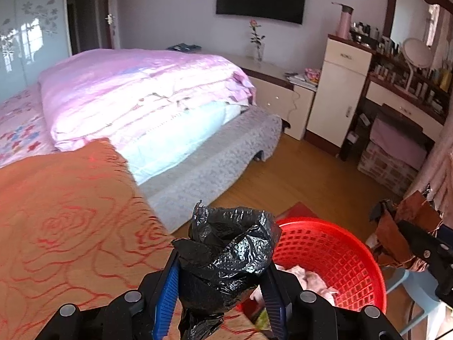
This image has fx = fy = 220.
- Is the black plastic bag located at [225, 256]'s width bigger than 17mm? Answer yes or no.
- yes
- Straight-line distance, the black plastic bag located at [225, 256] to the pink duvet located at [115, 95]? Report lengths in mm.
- About 666mm apart.
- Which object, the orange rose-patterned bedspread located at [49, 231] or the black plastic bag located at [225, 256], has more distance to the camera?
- Looks like the orange rose-patterned bedspread.
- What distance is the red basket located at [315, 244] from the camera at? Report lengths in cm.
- 30.7cm from the camera.
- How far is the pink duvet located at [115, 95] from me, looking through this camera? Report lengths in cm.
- Its depth is about 56.6cm.
